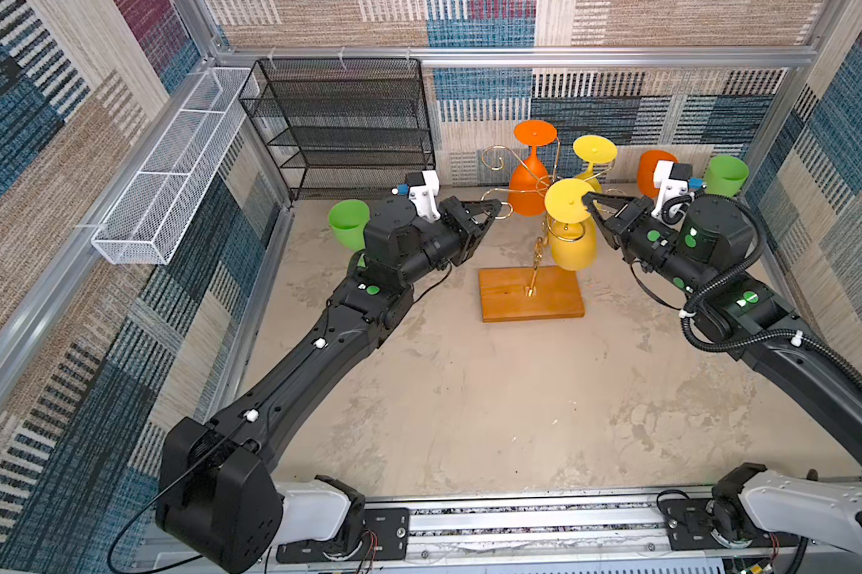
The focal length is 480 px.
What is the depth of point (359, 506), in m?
0.666
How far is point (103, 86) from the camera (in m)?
0.695
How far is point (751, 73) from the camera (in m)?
1.053
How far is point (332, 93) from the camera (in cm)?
104.9
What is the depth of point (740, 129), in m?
1.169
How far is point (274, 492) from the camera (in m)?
0.433
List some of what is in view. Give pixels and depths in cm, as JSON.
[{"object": "black mesh shelf rack", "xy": [328, 122], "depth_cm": 111.5}]
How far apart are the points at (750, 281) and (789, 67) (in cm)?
72.4
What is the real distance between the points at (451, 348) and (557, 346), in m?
0.212
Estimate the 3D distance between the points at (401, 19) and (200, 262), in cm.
61.0
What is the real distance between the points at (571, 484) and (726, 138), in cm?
88.6
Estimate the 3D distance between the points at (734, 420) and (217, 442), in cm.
82.3
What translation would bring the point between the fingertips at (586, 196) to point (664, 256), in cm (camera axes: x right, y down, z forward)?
8.2, 8.4, -9.5
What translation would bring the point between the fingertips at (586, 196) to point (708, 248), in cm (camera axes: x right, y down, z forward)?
10.3, 7.2, -17.1
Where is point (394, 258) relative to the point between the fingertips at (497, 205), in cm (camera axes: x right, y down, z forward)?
-12.5, 7.4, -15.9
